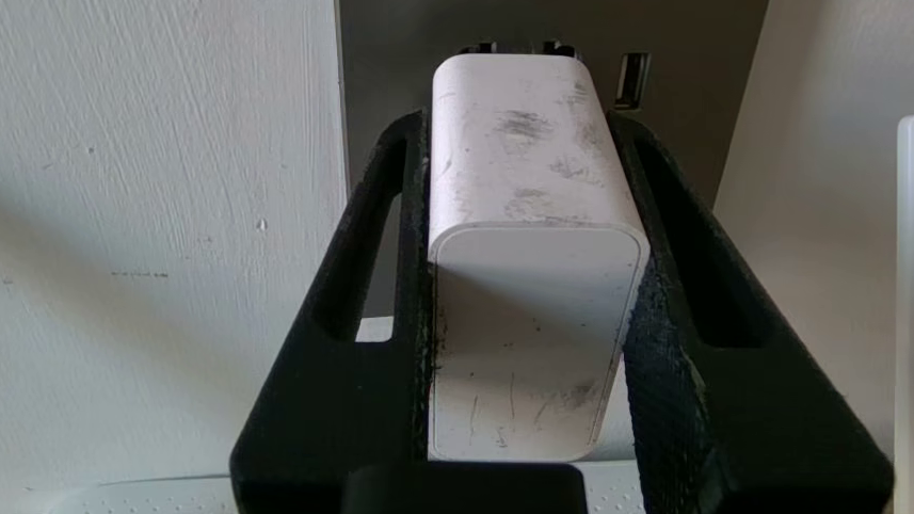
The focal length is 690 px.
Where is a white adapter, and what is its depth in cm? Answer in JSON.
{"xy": [539, 250], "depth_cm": 9.3}
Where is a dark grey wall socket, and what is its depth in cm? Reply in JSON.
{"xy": [643, 7], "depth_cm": 13.4}
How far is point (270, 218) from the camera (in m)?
0.16
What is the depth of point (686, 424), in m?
0.08
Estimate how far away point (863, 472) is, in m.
0.07
